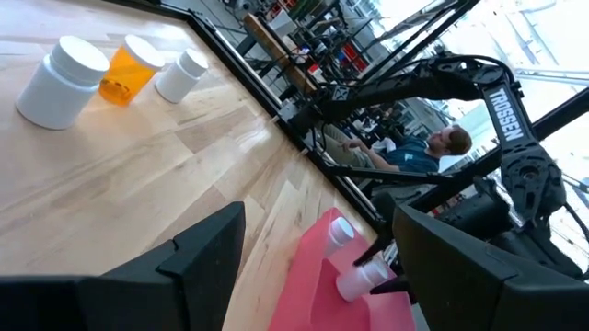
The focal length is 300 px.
Would a rule saying the gripper must be to the right of the white bottle located at x=60, y=90, in the camera's view, be satisfied? Answer: yes
Is the gripper's left side, from the camera's view, the side facing the white bottle located at x=60, y=90? Answer: yes
If someone looks at a mirrored copy of this photo, which side, right or left, should they search for the white cap located at x=140, y=49? Answer: right
